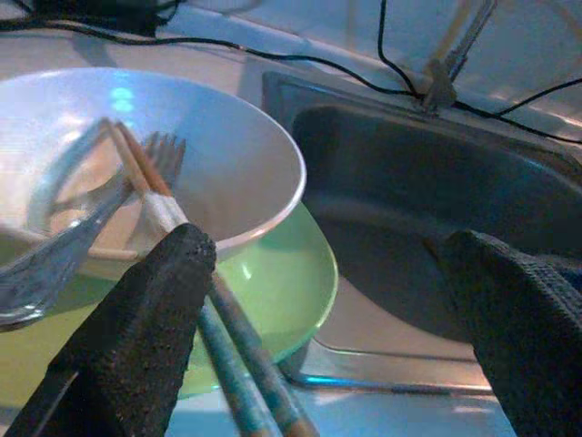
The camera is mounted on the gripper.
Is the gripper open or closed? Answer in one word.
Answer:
Open
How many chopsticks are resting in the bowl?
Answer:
There are two chopsticks.
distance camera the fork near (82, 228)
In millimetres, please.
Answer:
Roughly 125mm
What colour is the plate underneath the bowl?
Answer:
Light green
